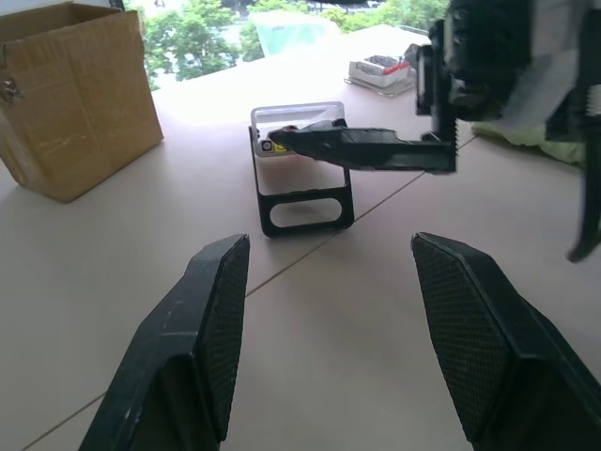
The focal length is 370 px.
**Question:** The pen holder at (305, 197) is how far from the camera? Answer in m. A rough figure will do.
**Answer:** 0.30 meters.

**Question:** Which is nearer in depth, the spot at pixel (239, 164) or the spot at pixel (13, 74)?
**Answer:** The spot at pixel (13, 74).

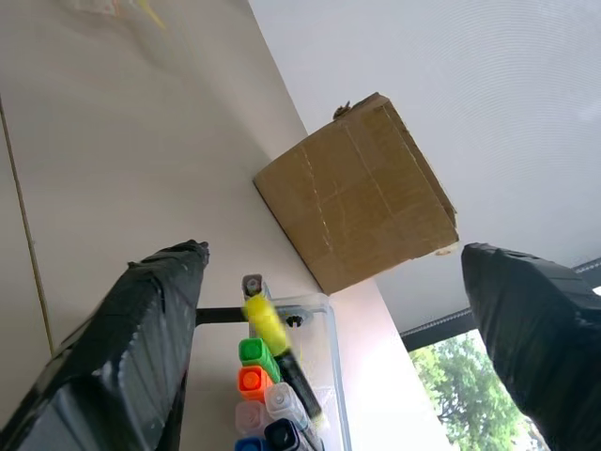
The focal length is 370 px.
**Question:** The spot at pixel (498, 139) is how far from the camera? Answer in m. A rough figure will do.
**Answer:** 0.75 meters.

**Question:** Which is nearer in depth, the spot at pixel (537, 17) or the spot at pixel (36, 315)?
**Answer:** The spot at pixel (36, 315).

